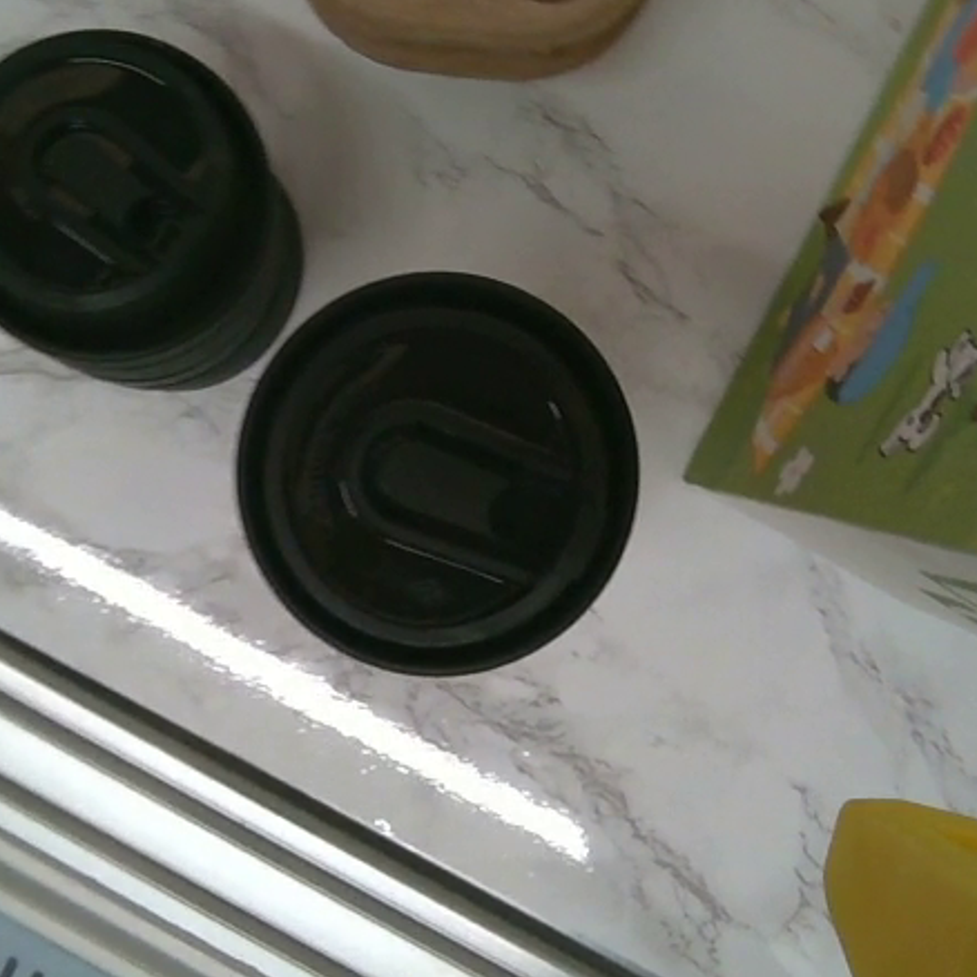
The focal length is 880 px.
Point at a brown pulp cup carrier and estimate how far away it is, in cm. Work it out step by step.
Location: (451, 16)
Opposite edges: (322, 20), (630, 20)
Size in the image = 630 - 322 = 308 px
True size ≈ 8.3 cm
Depth = focal length · true size / size in the image = 880 · 8.3 / 308 = 23.7 cm
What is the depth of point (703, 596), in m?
0.299
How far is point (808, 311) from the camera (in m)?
0.260
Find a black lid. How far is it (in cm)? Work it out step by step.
Location: (438, 467)
Opposite edges: (296, 615), (578, 333)
Size in the image = √((578 - 296)² + (615 - 333)²) = 399 px
True size ≈ 8.6 cm
Depth = focal length · true size / size in the image = 880 · 8.6 / 399 = 19.0 cm
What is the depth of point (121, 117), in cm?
21.9
